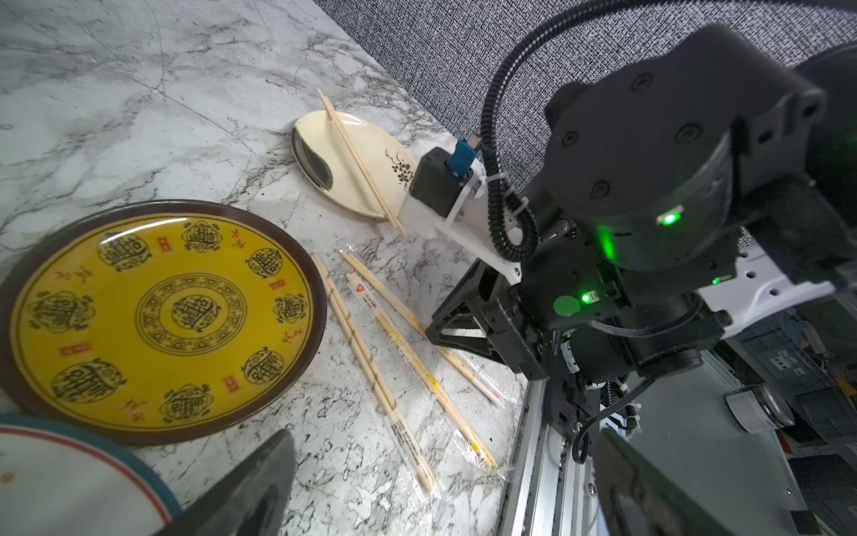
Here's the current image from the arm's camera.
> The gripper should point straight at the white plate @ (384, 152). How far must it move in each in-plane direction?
0.067 m left / 0.044 m up
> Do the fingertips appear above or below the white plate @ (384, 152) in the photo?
below
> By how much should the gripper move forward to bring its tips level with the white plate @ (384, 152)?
0.337 m
